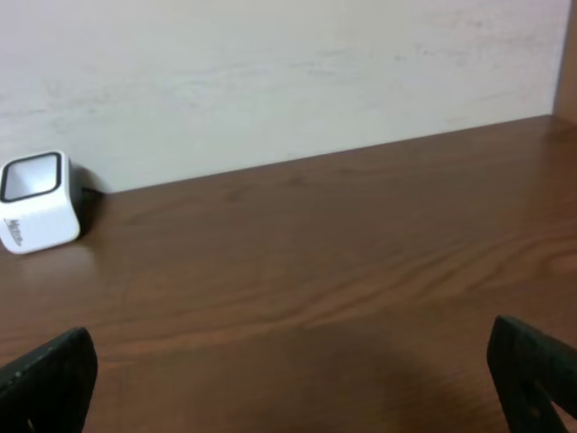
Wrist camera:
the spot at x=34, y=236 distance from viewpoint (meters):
0.453
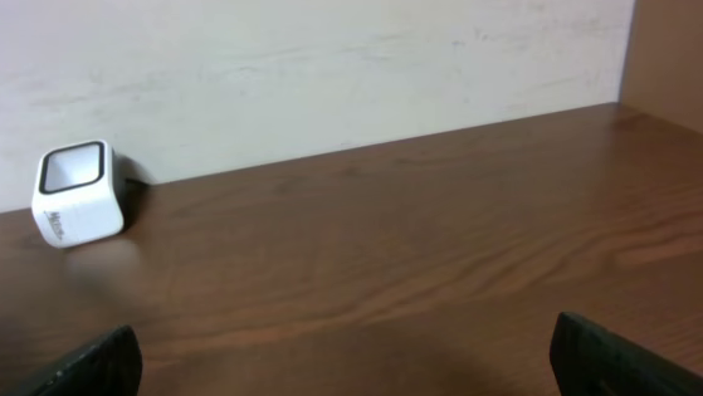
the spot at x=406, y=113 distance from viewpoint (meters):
0.590
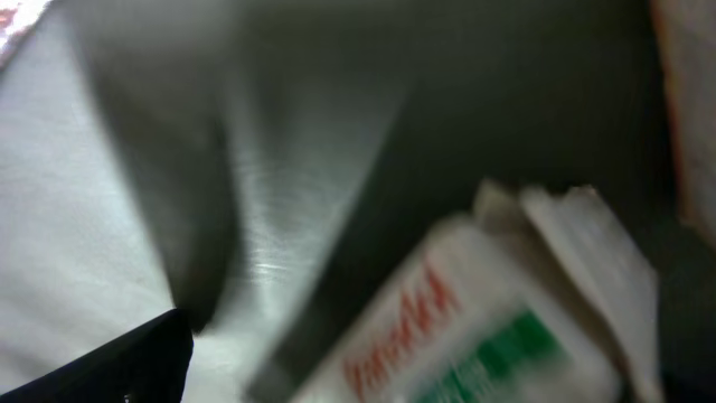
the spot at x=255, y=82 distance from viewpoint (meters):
0.061
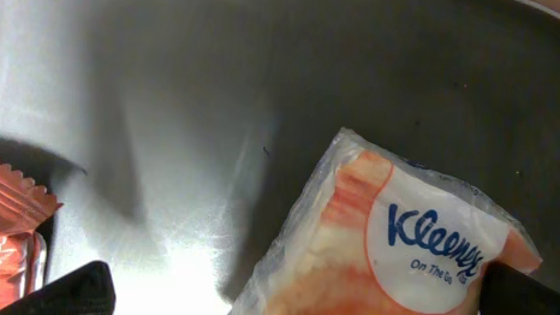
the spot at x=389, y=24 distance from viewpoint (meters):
0.090
